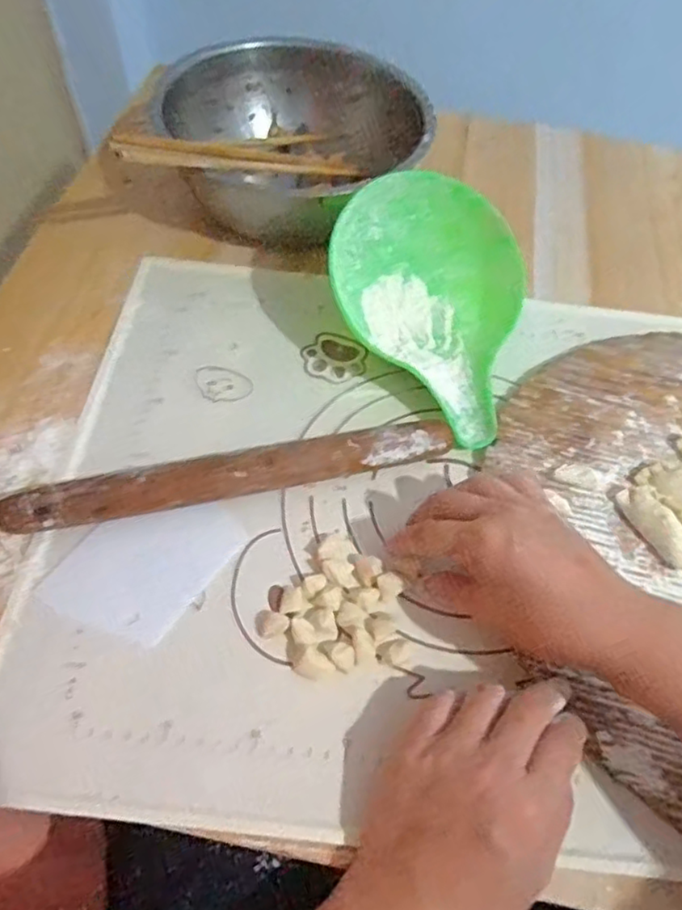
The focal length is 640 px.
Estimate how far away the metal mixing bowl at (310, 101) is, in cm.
55.9
